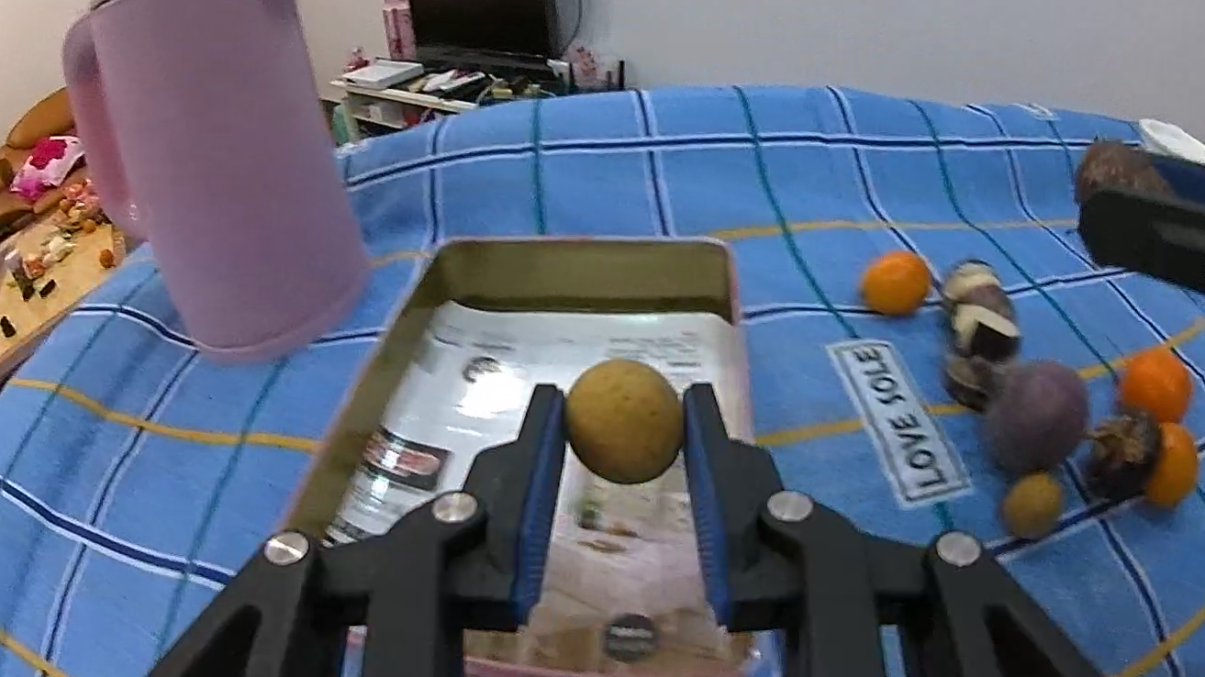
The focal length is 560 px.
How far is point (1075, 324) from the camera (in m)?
0.26
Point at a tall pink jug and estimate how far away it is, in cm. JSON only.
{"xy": [208, 174], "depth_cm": 21.9}
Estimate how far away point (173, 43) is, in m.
0.18
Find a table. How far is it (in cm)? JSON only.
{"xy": [731, 156], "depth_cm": 38.7}
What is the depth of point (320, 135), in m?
0.28
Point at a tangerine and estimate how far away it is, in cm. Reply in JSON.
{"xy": [897, 282], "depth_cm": 27.8}
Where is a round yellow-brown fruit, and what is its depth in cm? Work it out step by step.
Pixel: (623, 428)
Opposite edges: (624, 359), (624, 484)
Size in the image = 484 - 359 = 125 px
Physical size ≈ 2.6 cm
Distance from the camera = focal length * physical size / size in the image = 560 * 2.6 / 125 = 11.6 cm
